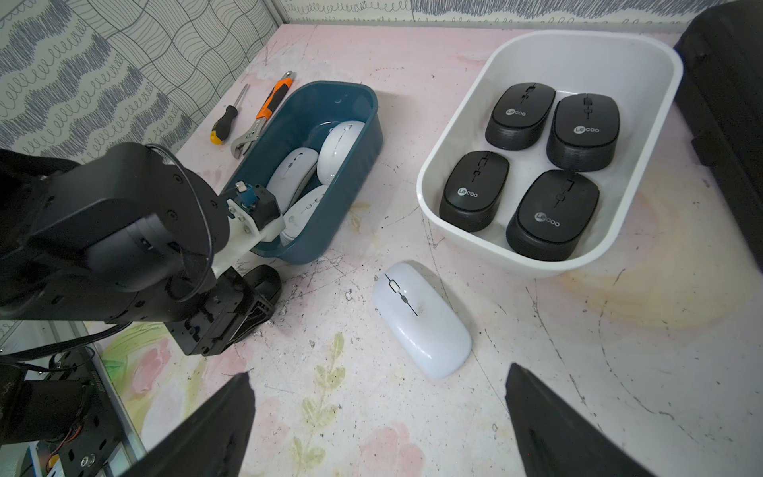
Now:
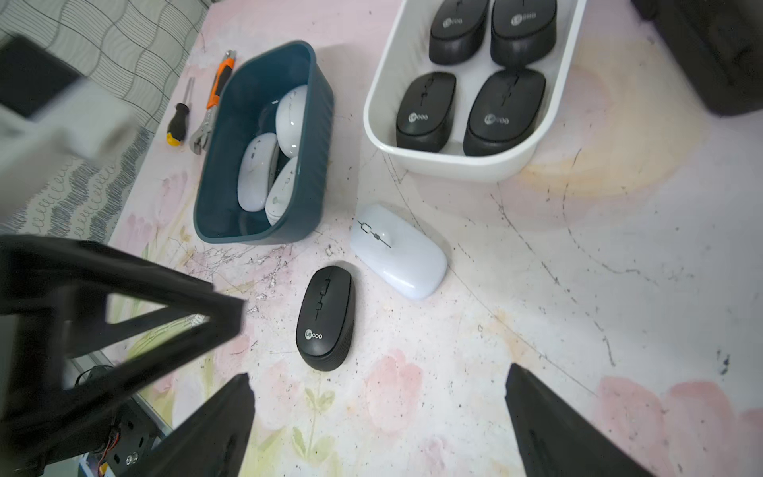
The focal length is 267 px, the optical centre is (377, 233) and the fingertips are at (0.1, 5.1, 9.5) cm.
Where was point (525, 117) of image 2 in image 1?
[576, 224]
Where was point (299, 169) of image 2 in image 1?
[324, 199]
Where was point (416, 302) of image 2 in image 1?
[431, 379]
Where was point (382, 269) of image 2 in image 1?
[402, 332]
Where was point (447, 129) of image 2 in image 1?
[493, 211]
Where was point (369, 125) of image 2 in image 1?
[421, 187]
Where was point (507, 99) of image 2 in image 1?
[560, 202]
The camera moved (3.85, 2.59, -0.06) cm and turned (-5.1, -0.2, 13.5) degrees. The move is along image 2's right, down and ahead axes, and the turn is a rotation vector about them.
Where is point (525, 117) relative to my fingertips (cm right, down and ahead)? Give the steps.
In image 1: (576, 224)
Lens distortion: small
With the camera's turn undone = (576, 224) rotated by (5.1, 0.2, -13.5) degrees = (570, 153)
Shift in x = 570 - 525 = 45 px
Pixels from centre = 570 - 377 = 193 px
Depth = (focal length * move right - pixels from centre * move ahead) / shift = (267 * 3.85 - 193 * (-0.06)) / 45 = (1027.95 - (-11.58)) / 45 = 1039.53 / 45 = 23.1 cm
Right of the camera ≈ 12.8 cm
Down from the camera ≈ -9.4 cm
From the fingertips = (right, down, depth) - fingertips = (12.8, -9.4, 23.1) - (0.1, 5.1, 9.5) = (12.7, -14.5, 13.6) cm
Between the fingers? no
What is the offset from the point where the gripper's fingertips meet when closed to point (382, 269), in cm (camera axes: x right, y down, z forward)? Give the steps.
In image 1: (402, 332)
Lens distortion: small
With the camera's turn undone = (402, 332) rotated by (5.1, 0.2, -13.5) degrees = (421, 298)
Shift in x = 421 - 382 = 39 px
Pixels from centre = 421 - 377 = 44 px
Depth = (focal length * move right - pixels from centre * move ahead) / shift = (267 * 3.85 - 44 * (-0.06)) / 39 = (1027.95 - (-2.64)) / 39 = 1030.59 / 39 = 26.4 cm
Right of the camera ≈ 0.5 cm
Down from the camera ≈ 3.3 cm
From the fingertips = (right, down, depth) - fingertips = (0.5, 3.3, 26.4) - (0.1, 5.1, 9.5) = (0.4, -1.8, 16.9) cm
Between the fingers? no
